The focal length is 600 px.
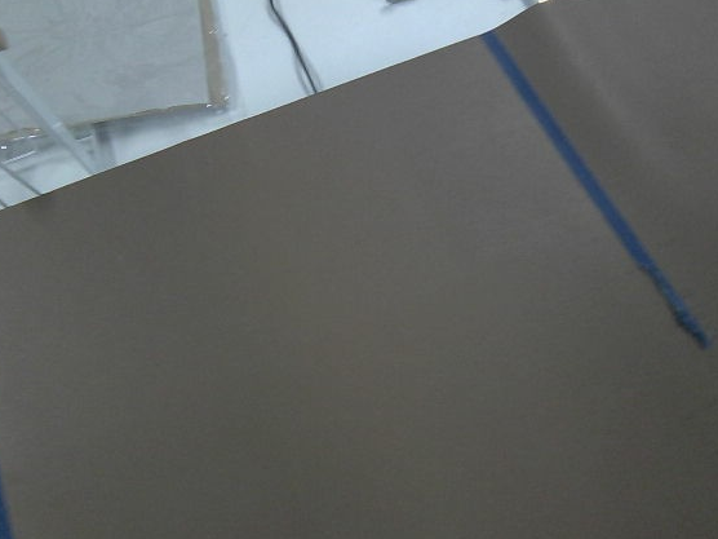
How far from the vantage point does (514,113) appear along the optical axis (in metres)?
0.413

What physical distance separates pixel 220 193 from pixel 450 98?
17.1cm

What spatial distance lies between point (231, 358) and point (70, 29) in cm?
40.0

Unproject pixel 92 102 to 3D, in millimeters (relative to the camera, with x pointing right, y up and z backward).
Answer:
(-237, 148, -529)

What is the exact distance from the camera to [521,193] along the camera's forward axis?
39.0 centimetres

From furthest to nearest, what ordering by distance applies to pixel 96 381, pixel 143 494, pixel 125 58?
1. pixel 125 58
2. pixel 96 381
3. pixel 143 494

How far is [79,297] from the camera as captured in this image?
0.374 metres

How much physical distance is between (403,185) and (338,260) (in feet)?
0.221

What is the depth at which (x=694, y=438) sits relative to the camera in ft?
1.086

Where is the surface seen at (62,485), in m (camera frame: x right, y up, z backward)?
(-0.166, -0.121, -0.334)

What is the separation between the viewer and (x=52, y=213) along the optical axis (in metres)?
0.396

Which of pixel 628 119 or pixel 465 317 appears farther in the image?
pixel 628 119

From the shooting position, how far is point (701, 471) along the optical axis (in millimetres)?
325

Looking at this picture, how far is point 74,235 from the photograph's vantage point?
1.279 ft

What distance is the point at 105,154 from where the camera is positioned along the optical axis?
508 mm

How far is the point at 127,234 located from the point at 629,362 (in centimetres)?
31.8

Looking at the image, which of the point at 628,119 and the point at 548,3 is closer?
the point at 628,119

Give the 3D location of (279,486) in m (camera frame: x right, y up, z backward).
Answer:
(-0.044, -0.119, -0.330)

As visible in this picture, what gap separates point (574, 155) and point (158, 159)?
27.9cm

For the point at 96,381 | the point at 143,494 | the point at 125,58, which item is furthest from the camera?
the point at 125,58

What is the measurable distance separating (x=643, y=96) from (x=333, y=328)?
267mm

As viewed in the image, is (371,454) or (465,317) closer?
(371,454)

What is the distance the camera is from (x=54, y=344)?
0.364 meters
